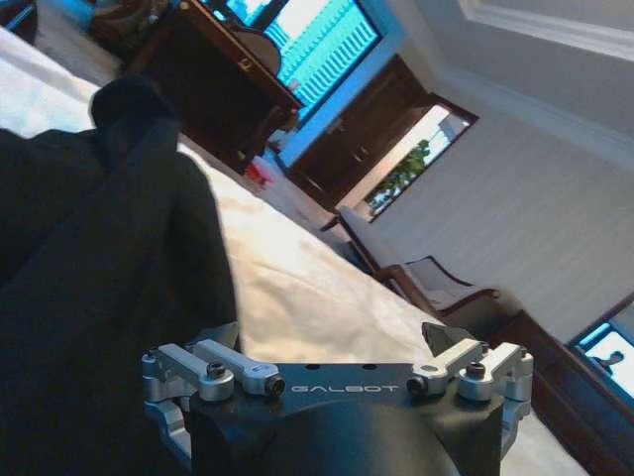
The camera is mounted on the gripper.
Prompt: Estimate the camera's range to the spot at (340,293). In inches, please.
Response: I'd estimate 22.0 in.

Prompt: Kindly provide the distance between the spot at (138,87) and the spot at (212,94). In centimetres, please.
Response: Close to 289.8 cm.

